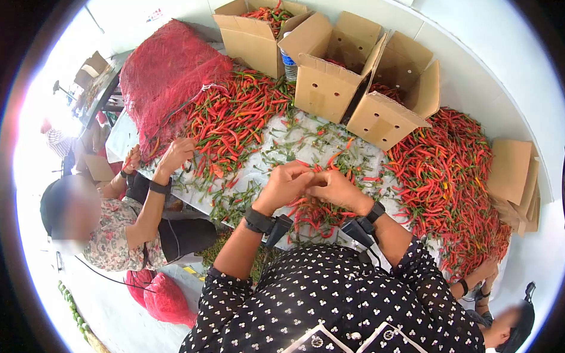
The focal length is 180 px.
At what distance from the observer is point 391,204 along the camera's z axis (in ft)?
1.57

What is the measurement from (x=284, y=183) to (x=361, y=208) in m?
0.15

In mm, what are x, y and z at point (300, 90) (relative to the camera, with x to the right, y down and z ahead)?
(45, -235, 458)

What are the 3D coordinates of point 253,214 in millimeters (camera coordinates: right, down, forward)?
(-53, 68, 327)

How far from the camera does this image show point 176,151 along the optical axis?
45.2cm

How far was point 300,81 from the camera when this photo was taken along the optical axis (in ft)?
1.38

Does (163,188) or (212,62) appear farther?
(212,62)

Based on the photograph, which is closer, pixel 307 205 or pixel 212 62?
pixel 307 205

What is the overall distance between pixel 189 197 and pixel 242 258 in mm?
294

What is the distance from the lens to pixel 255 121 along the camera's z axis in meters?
0.53

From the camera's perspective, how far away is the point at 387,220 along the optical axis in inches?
11.51

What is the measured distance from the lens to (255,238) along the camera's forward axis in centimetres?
33.1

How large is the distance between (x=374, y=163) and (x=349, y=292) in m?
0.42

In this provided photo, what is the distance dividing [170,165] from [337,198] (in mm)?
433

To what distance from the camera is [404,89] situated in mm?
483

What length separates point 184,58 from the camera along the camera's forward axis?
545mm

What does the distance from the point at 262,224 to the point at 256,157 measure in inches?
9.71

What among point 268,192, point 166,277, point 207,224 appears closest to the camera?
point 268,192

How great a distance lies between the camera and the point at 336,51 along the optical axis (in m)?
0.51

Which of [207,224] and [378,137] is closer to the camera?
[378,137]

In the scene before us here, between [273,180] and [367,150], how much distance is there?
337mm

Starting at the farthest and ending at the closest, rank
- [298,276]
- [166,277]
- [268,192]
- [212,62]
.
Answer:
[166,277] → [212,62] → [268,192] → [298,276]

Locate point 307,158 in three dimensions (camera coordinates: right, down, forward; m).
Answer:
(0.071, -0.051, 0.514)
